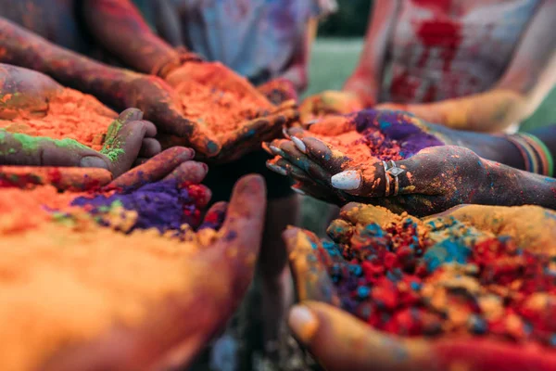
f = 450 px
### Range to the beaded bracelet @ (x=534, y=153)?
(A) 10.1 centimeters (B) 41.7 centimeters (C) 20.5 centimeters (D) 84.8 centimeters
B

